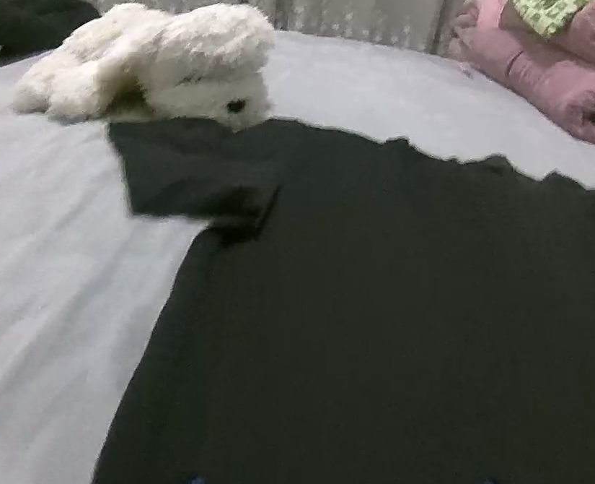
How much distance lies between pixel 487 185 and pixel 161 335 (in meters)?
0.308

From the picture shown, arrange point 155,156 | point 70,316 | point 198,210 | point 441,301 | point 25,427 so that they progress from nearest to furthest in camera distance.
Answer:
point 25,427, point 70,316, point 441,301, point 198,210, point 155,156

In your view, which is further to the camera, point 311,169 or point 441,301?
point 311,169

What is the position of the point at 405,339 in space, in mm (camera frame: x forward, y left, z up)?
(227, -47, -41)

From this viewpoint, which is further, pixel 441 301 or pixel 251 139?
pixel 251 139

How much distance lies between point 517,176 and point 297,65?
18.58 inches

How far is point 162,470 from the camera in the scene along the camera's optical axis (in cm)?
15.4

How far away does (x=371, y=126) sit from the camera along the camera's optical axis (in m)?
0.561

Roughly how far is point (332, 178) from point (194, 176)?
0.094 meters

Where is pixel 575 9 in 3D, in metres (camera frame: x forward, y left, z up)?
(0.785, -0.457, 0.427)

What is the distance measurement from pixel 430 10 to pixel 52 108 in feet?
6.693

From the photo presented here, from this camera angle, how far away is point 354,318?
0.236 meters

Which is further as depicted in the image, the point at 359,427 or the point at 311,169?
the point at 311,169

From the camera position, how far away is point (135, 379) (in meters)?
0.185

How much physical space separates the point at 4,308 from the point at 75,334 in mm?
42

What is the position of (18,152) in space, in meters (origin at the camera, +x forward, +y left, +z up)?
(0.385, 0.220, 0.080)

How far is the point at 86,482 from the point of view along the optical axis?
0.147 metres

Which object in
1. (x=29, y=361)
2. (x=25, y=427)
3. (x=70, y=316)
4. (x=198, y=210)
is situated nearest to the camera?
(x=25, y=427)

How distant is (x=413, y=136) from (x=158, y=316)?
40.5 cm

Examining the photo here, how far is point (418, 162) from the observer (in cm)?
44.4

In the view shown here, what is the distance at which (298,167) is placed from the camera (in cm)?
38.3

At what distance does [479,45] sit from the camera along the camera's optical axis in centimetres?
120.4

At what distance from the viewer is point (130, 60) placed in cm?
44.7
